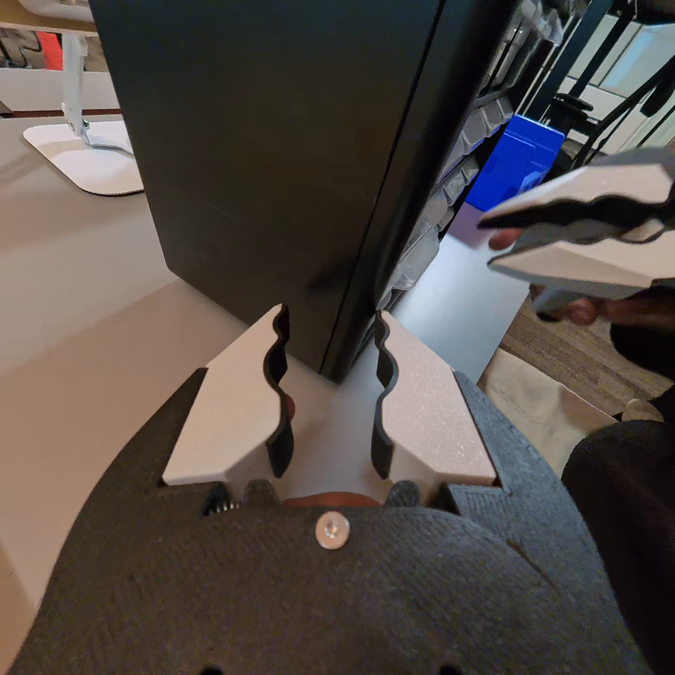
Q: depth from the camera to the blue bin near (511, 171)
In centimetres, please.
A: That's 41.1 centimetres.
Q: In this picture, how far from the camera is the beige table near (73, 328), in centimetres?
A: Approximately 19.1 centimetres.
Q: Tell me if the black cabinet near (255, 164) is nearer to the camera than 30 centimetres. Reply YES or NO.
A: YES
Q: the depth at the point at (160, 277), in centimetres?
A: The camera is 23.5 centimetres from the point at (160, 277).
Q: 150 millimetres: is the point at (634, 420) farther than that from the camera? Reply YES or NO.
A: YES
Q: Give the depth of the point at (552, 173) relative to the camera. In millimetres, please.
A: It's 1655 millimetres away.
